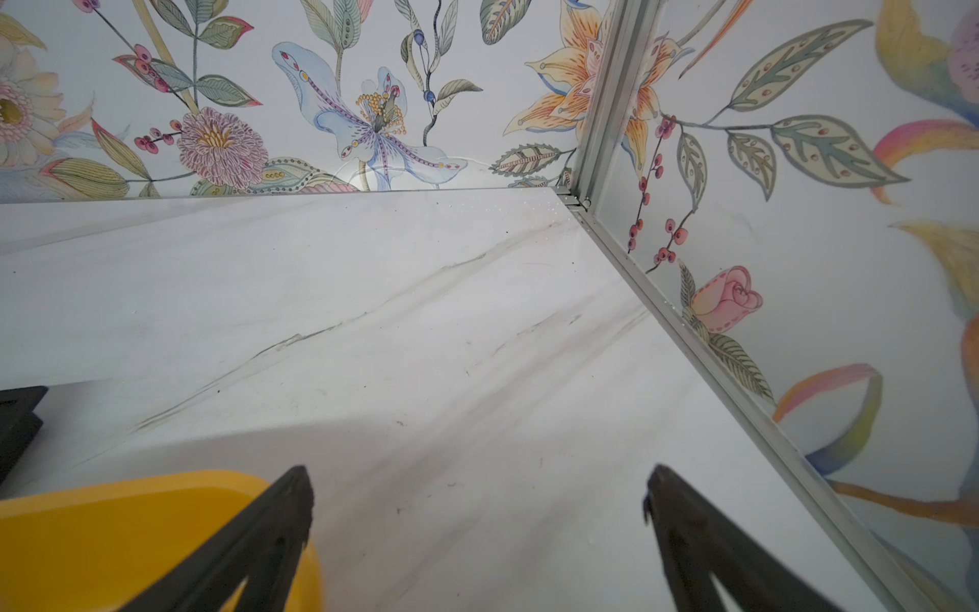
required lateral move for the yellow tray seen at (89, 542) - left
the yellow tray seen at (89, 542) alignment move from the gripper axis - left: 13.4cm, then down: 4.1cm
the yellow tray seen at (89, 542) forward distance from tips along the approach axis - 0.9cm
